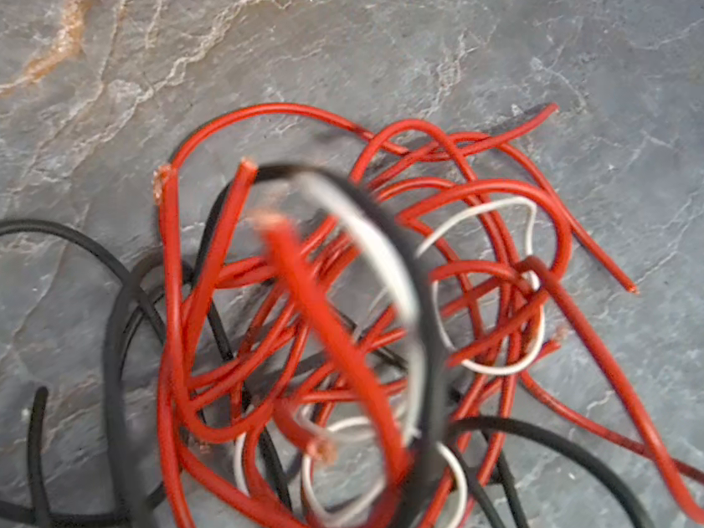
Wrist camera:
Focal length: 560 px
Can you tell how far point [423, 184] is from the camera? 20.1 cm
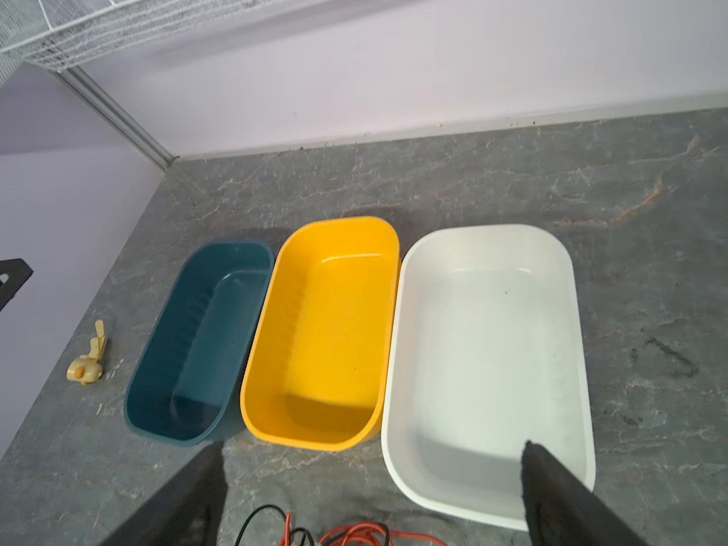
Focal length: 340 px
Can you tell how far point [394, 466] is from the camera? 29.1 cm
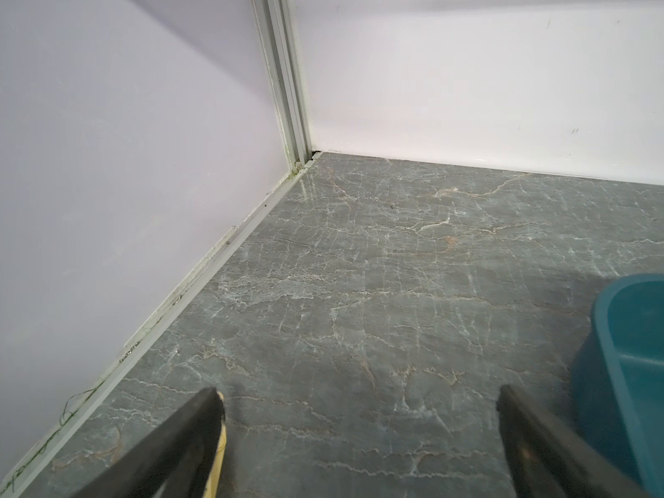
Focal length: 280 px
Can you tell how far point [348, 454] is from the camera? 17.0 cm
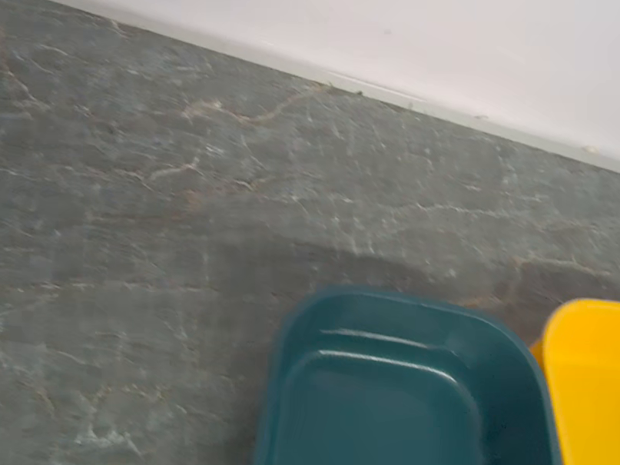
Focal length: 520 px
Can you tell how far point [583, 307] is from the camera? 33.3 cm
